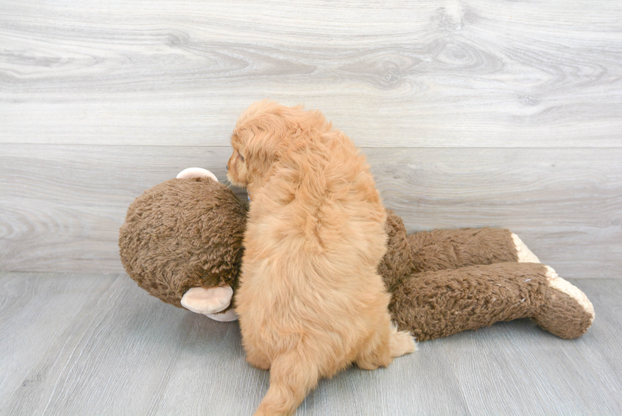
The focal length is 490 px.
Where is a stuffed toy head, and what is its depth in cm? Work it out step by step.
Location: (186, 243)
Edges: (173, 180), (201, 313)
Span in the image = √((201 − 173)² + (313 − 180)²) = 136 px
True span ≈ 16.0 cm
Distance = focal length × true span ÷ span in the image = 490 × 16.0 ÷ 136 = 57.6 cm
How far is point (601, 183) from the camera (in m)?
0.695
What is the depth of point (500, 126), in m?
0.666
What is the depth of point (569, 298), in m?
0.593
